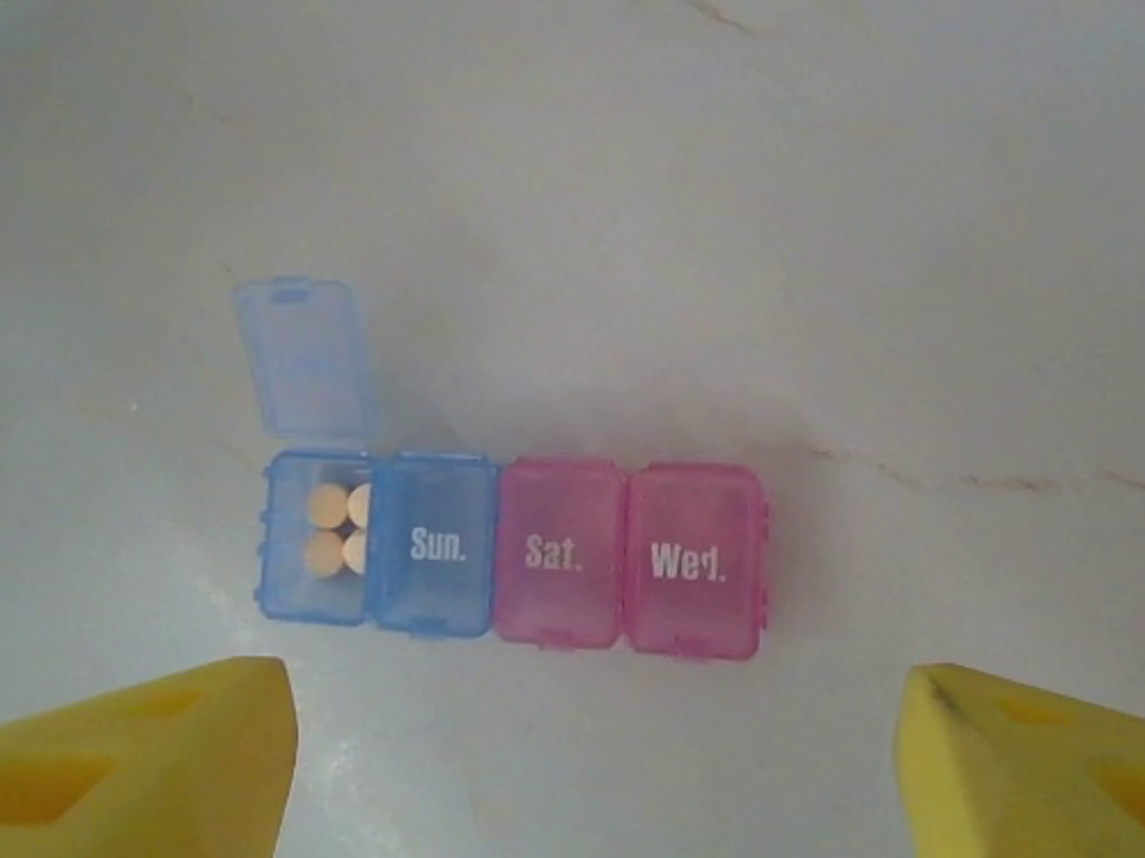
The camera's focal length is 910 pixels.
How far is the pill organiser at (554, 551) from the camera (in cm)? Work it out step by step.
Physical span ≈ 11.0 cm
Edges: (283, 450), (761, 492)
Apparent span = √((761 − 283)² + (492 − 450)²) = 480 px
Depth = focal length × physical span ÷ apparent span = 910 × 11.0 ÷ 480 = 20.9 cm
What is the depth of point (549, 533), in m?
0.19
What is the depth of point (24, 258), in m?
0.26
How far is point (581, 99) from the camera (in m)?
0.23
